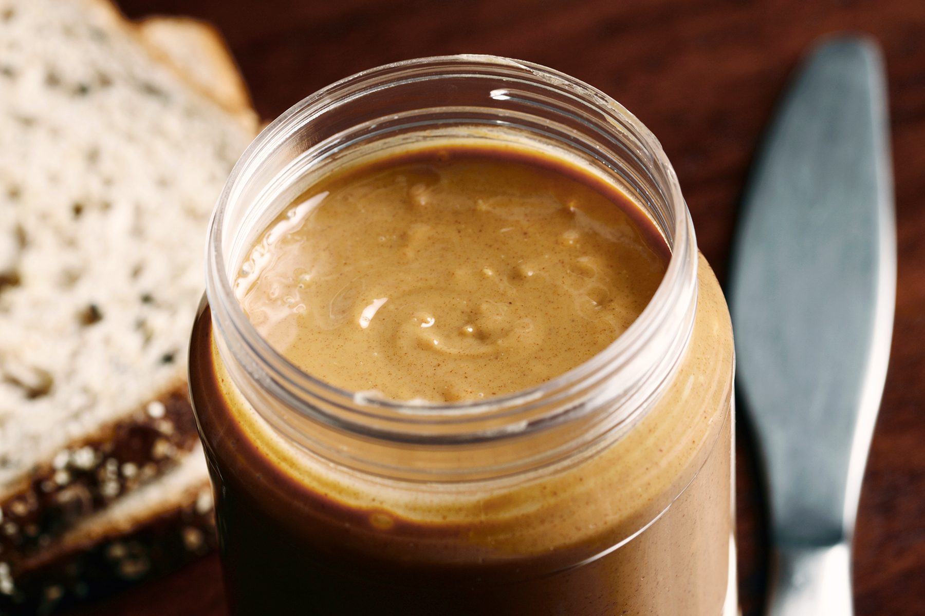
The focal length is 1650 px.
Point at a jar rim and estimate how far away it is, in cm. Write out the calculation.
Location: (484, 405)
Edges: (210, 265), (691, 232)
Apparent span = √((691 - 210)² + (265 - 232)²) = 482 px
Real span ≈ 6.9 cm
Depth = focal length · real span / apparent span = 1650 · 6.9 / 482 = 23.6 cm
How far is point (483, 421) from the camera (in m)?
0.225
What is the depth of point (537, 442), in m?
0.230
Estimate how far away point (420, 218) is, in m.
0.274
